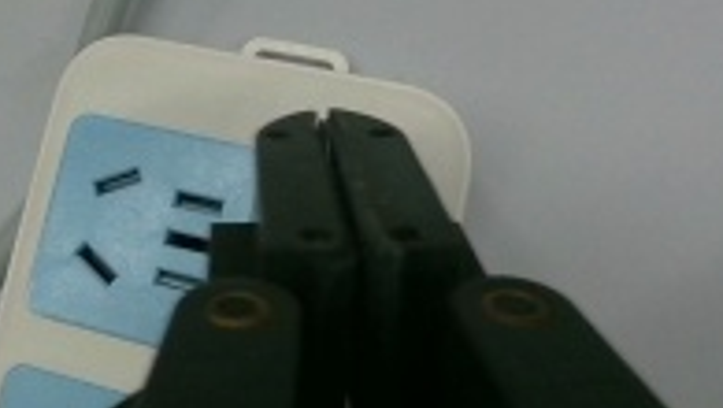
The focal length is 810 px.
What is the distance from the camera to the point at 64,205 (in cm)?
13.0

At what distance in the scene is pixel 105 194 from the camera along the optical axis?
0.426 feet

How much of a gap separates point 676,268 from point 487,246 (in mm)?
33

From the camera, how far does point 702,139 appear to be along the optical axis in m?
0.156

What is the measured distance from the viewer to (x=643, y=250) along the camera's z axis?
15.4 cm

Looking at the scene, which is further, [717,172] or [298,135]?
[717,172]

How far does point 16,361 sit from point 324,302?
0.244 feet

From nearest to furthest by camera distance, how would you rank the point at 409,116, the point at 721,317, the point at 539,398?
1. the point at 539,398
2. the point at 409,116
3. the point at 721,317

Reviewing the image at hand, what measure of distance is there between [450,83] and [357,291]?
8.6 centimetres

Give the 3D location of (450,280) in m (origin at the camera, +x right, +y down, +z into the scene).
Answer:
(0.008, 0.007, 0.081)

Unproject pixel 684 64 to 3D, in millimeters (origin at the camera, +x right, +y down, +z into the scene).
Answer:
(60, -26, 157)

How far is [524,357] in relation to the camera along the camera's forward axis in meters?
0.067

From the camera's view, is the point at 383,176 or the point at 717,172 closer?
the point at 383,176

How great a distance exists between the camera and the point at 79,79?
0.133m

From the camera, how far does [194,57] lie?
0.132 meters

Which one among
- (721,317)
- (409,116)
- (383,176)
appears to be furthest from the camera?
(721,317)

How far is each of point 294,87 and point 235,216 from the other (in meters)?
0.023

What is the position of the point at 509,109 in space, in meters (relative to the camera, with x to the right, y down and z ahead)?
(0.028, -0.018, 0.158)

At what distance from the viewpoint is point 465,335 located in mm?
71

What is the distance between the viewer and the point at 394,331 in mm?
80

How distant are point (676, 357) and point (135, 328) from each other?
0.094 m

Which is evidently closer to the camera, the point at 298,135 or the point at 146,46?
the point at 298,135

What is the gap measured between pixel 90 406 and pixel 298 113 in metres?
0.057
